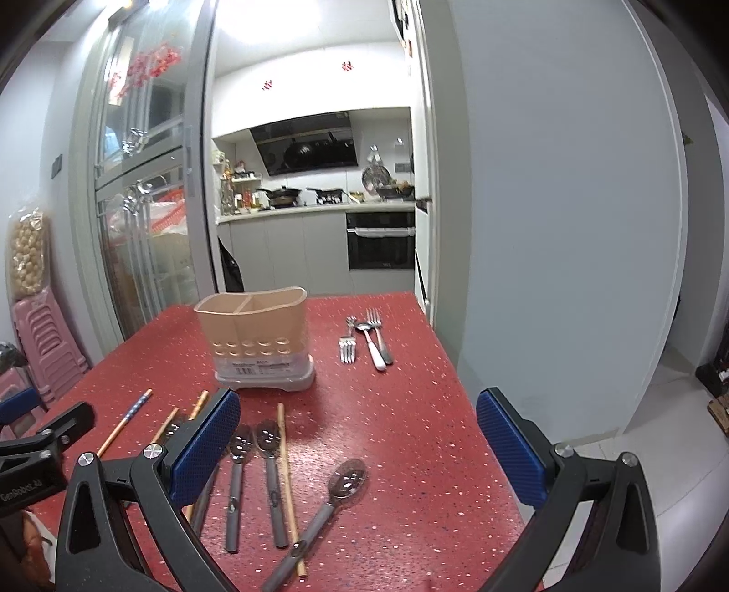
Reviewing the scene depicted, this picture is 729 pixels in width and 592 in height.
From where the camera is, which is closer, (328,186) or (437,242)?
(437,242)

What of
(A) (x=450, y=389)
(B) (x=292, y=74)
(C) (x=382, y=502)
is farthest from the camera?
(B) (x=292, y=74)

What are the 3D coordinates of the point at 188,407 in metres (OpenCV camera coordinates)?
(-0.249, 0.143, 0.342)

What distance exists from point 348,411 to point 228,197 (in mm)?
2627

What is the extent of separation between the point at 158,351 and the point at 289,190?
206.5 cm

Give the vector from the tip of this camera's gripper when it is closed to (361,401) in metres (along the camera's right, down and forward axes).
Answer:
(0.005, 0.085, 0.235)

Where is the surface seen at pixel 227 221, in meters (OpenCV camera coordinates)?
(-1.126, -0.778, 2.162)

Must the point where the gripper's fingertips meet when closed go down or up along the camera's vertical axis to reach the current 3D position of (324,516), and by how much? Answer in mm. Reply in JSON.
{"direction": "down", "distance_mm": 146}

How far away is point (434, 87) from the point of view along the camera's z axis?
428mm

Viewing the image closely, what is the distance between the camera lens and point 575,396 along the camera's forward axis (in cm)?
60.1

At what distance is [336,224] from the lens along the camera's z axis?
205.9 cm

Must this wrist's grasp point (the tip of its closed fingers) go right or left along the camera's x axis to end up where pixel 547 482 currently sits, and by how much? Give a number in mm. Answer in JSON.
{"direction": "right", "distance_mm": 52}

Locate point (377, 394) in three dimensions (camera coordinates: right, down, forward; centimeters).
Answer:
(2.8, 11.6, 37.8)

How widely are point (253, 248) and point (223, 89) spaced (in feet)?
5.38

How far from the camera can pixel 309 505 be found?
21.6 cm

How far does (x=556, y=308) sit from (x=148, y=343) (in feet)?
3.18

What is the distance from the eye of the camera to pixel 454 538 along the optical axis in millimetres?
170

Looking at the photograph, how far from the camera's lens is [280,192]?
2203mm

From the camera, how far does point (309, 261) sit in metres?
2.21

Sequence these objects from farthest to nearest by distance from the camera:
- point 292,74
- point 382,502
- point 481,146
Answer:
1. point 292,74
2. point 481,146
3. point 382,502

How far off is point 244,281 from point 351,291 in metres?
0.97

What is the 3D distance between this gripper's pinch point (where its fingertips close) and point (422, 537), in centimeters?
17.4

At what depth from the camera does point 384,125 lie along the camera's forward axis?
2108mm

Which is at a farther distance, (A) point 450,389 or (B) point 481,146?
(B) point 481,146

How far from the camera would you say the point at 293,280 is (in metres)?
2.30

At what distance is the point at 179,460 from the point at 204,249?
80.5cm

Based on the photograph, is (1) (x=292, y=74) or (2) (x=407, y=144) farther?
(2) (x=407, y=144)
